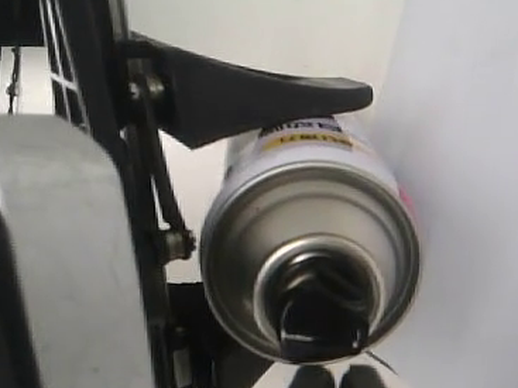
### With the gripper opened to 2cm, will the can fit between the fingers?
no

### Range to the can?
14.9cm

